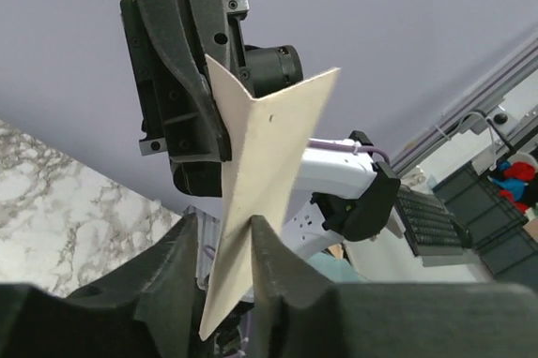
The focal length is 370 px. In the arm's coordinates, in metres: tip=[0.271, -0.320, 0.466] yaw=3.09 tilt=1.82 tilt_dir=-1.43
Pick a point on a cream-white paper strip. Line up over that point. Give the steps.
Cream-white paper strip: at (254, 181)
Spot straight below the gripper: (224, 222)
Error right in the image ≈ 0.001 m
Error up in the image ≈ 0.008 m
Image right, in the arm's axes = (cos(yaw), sin(yaw)) = (cos(3.09), sin(3.09)) = (-0.999, 0.052)
Image up, in the arm's axes = (-sin(yaw), cos(yaw)) = (-0.052, -0.999)
Move = error right × image right + error up × image up = 0.001 × (-0.999, 0.052) + 0.008 × (-0.052, -0.999) = (-0.001, -0.008) m
Target = tip + move = (0.271, -0.320) + (-0.001, -0.008) = (0.270, -0.328) m
Length of the move = √((-0.001)² + (-0.008)²) = 0.008 m
Lined up before moving (within 0.02 m)? 0.008 < 0.02, so yes
